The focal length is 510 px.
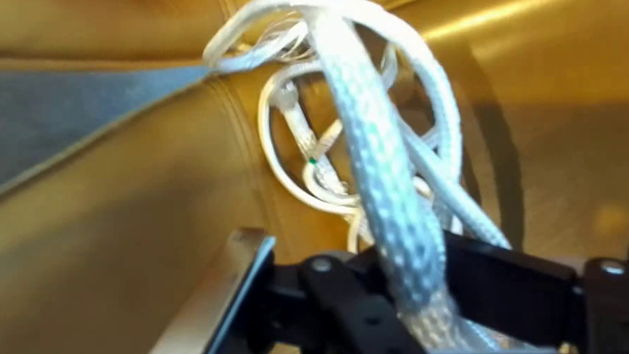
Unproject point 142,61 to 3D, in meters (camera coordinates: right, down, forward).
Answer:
(-0.090, -0.060, 0.272)

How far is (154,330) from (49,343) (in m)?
0.06

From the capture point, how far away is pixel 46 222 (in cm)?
22.0

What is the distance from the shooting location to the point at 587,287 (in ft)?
0.38

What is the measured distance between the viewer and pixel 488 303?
0.13 metres

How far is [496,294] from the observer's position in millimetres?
130

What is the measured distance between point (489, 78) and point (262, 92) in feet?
0.46

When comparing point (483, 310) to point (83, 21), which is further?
point (83, 21)

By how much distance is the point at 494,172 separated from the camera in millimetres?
334

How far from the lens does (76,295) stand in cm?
22.9

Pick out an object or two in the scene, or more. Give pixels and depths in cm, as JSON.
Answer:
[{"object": "thick braid", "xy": [366, 128], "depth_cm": 13.6}]

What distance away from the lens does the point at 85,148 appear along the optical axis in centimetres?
24.9

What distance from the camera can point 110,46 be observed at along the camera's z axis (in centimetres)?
24.8

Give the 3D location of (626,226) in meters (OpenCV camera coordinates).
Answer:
(0.203, 0.032, 0.327)

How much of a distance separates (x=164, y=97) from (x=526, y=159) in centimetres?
22.7

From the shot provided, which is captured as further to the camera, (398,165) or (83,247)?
(83,247)

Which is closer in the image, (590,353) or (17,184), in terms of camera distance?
(590,353)
